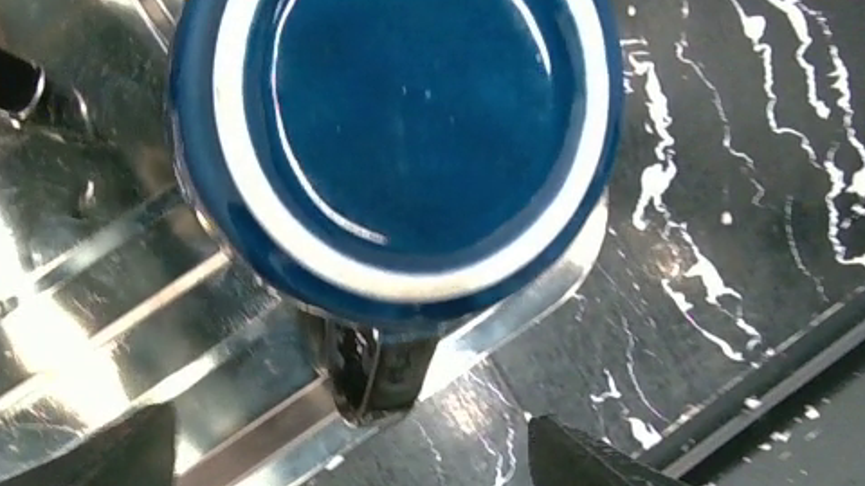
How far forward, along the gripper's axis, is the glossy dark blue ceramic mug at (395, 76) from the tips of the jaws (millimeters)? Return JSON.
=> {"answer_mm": 30}
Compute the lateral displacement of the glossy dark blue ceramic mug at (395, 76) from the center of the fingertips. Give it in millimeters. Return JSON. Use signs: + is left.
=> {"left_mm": -7}
